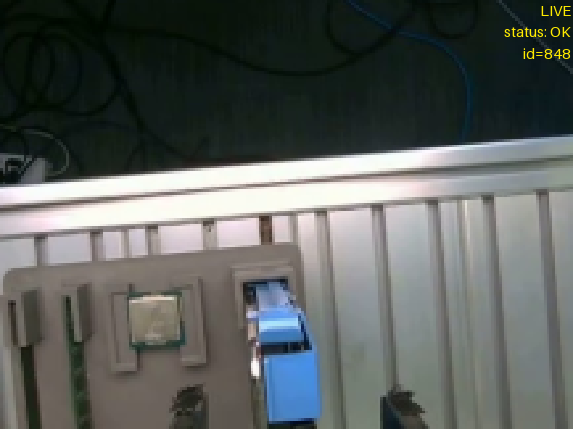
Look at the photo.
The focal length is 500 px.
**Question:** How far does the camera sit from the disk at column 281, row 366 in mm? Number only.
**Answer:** 189

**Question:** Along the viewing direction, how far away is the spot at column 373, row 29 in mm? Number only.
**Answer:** 1170

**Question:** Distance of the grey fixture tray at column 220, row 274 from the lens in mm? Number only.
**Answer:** 337

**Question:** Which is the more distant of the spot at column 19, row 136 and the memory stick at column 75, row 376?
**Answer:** spot at column 19, row 136

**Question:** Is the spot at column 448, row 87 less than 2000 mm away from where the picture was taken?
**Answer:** Yes

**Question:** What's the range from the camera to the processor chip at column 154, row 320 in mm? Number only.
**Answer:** 320

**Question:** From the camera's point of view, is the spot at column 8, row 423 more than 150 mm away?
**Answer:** Yes

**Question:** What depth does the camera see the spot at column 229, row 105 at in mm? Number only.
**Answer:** 1137

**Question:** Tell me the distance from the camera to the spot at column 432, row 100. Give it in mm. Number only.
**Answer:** 1186

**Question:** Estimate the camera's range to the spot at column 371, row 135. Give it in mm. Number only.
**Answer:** 1171

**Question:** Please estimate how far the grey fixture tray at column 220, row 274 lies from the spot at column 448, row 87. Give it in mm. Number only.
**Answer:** 1010

